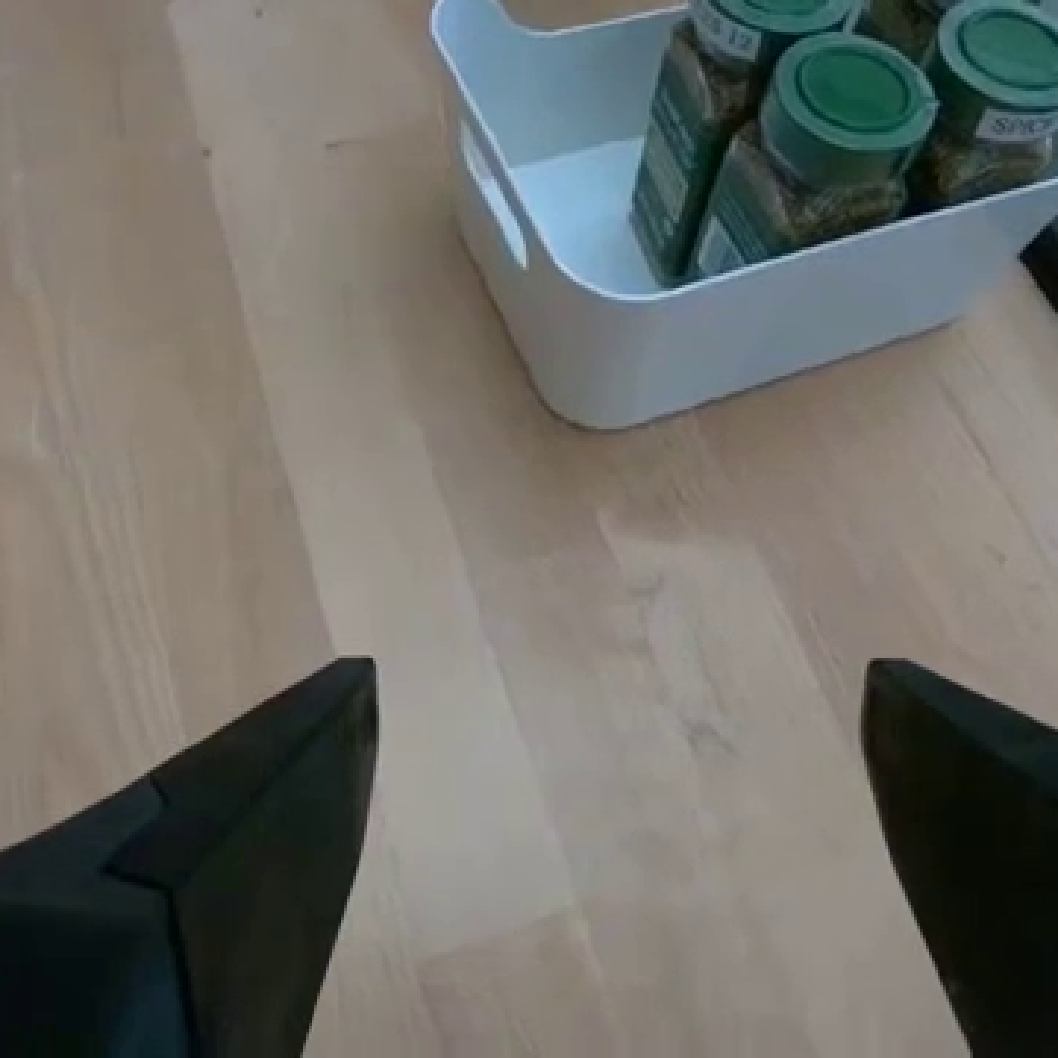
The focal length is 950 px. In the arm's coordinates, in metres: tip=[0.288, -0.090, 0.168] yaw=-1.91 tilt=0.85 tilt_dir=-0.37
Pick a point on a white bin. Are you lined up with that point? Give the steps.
White bin: pixel (639, 351)
Where the gripper would land if lowered straight down: (547, 895)
Error right in the picture ≈ 0.025 m
Error up in the picture ≈ 0.142 m
Picture right, in the arm's axes = (cos(yaw), sin(yaw)) = (cos(-1.91), sin(-1.91)) = (-0.333, -0.943)
Picture up, in the arm's axes = (-sin(yaw), cos(yaw)) = (0.943, -0.333)
Move = error right × picture right + error up × picture up = 0.025 × (-0.333, -0.943) + 0.142 × (0.943, -0.333) = (0.126, -0.071) m
Target = tip + move = (0.288, -0.090) + (0.126, -0.071) = (0.414, -0.161) m
Distance to move = √(0.126² + (-0.071)²) = 0.145 m
Lined up (within 0.02 m)? 0.145 ≥ 0.02, so no
